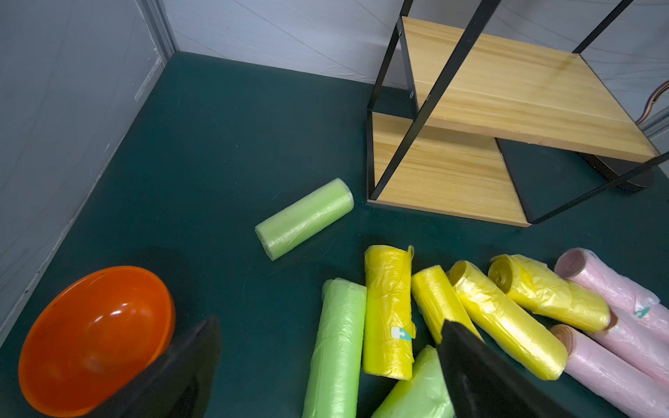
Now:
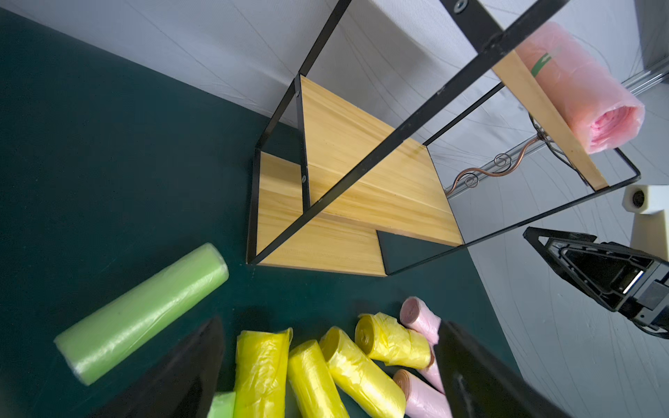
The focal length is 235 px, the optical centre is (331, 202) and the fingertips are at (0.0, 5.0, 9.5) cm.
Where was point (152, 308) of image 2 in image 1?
[304, 217]
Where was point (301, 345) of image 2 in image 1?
[425, 268]
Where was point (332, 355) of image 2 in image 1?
[459, 279]
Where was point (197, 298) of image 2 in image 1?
[332, 218]
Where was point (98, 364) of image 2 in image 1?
[279, 245]
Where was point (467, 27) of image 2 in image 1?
out of view
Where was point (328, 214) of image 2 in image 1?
[435, 121]
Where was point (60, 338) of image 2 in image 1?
[258, 226]
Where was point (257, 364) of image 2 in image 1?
[382, 268]
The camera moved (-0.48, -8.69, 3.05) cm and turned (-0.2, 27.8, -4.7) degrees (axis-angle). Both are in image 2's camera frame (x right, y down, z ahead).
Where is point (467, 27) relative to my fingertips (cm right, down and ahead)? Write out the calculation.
Match in image 1: out of view, so can't triangulate
Estimated depth ~ 13.0 cm
Right of the camera ~ 7.6 cm
Down from the camera ~ -9.1 cm
Offset = (right, down, depth) - fingertips = (7.6, -9.1, 13.0) - (0.0, 5.0, 9.5) = (7.6, -14.1, 3.5) cm
Between the fingers? no
